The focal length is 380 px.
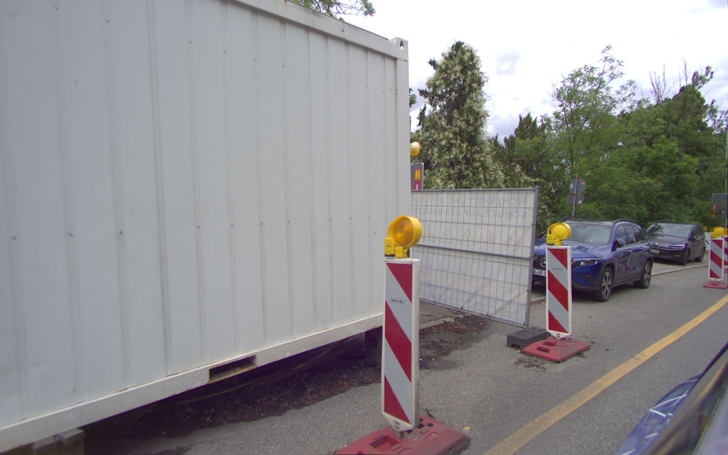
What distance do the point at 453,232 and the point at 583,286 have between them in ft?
11.5

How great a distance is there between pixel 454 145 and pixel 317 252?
12.9 metres

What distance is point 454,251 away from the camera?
19.3 ft

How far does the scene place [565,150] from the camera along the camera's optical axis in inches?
726

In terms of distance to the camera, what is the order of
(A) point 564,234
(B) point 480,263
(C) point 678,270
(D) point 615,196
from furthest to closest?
1. (D) point 615,196
2. (C) point 678,270
3. (A) point 564,234
4. (B) point 480,263

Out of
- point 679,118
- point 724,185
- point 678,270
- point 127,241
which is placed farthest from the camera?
point 679,118

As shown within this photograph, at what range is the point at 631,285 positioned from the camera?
9482mm

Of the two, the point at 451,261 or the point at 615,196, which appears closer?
the point at 451,261

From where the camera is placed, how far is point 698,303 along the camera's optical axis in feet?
23.8

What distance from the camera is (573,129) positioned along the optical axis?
62.4 feet

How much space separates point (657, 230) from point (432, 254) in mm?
15078

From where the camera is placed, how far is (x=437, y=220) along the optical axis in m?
6.16

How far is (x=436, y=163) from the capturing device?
16.0 metres

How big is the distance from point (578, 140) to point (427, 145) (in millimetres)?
8040

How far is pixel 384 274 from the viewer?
697 centimetres

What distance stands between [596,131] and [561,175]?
2487 millimetres

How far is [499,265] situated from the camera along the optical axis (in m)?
5.32

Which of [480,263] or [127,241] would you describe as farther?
[480,263]

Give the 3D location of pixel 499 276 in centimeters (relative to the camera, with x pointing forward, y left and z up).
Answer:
(531, -199, -72)

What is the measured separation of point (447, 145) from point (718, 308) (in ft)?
32.4

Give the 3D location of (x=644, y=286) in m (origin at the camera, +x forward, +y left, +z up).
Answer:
(9.37, -7.10, -1.52)

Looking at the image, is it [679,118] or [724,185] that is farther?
[679,118]

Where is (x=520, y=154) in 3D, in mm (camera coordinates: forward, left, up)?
(21076, -9018, 3679)
